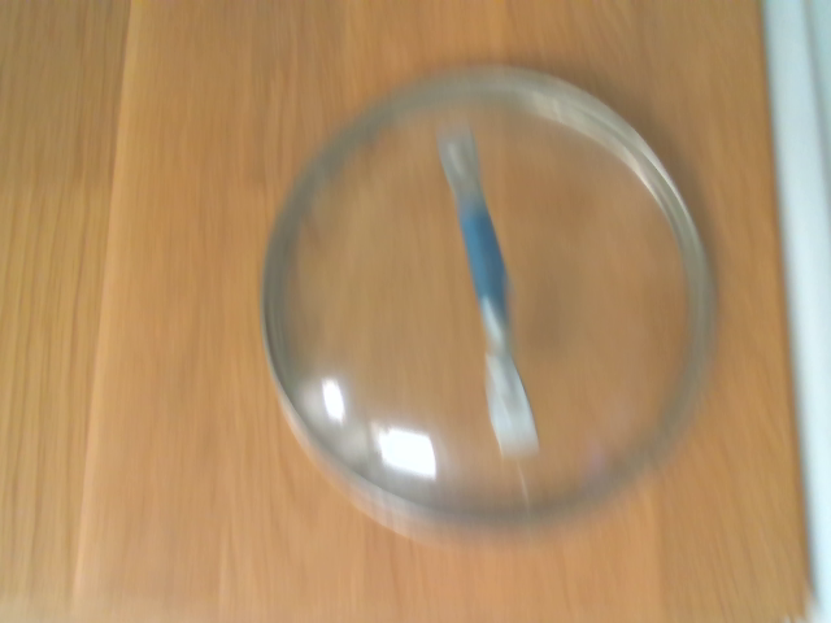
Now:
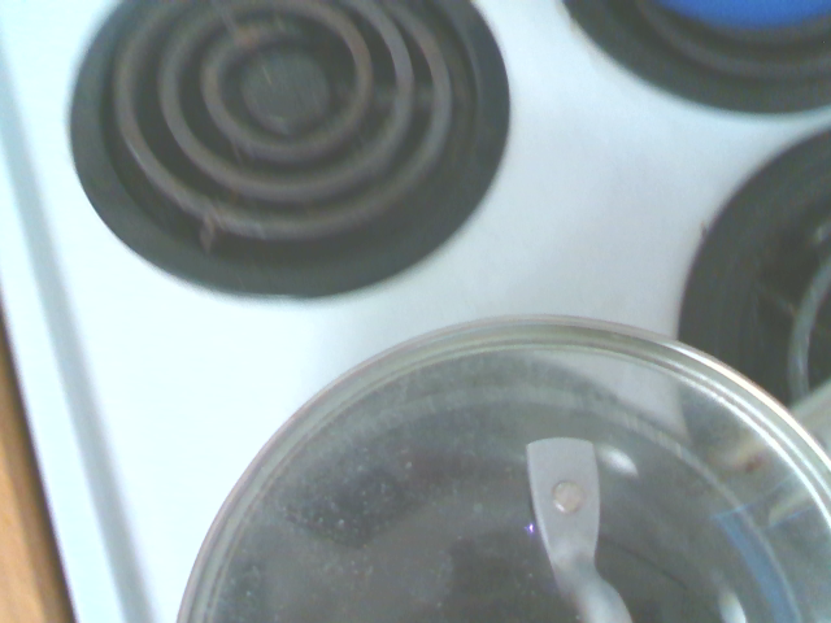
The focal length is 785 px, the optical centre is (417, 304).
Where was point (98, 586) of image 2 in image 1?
[812, 264]
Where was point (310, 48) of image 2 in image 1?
out of view
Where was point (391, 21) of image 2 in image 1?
out of view
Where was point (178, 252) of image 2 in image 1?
out of view
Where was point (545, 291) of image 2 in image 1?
out of view
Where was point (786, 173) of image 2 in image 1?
out of view
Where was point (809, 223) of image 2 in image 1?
out of view
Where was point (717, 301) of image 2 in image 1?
out of view
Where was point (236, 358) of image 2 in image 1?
out of view
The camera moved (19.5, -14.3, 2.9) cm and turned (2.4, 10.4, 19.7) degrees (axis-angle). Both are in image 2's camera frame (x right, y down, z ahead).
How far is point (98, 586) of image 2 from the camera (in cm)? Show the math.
In image 1: (812, 264)
Lens distortion: small
Without the rotation = (812, 264) rotated by (-2.4, -10.4, -19.7) degrees = (620, 200)
Parallax in x = 620 - 98 = 522 px
Pixels from centre = 620 - 417 = 203 px
Depth = (focal length * move right - pixels from centre * move ahead) / parallax = (785 * 19.5 - 203 * 2.9) / 522 = (15307.5 - 588.7) / 522 = 14718.8 / 522 = 28.2 cm
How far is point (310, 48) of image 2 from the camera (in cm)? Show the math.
In image 1: out of view, so can't triangulate
Depth ~ 34.2 cm
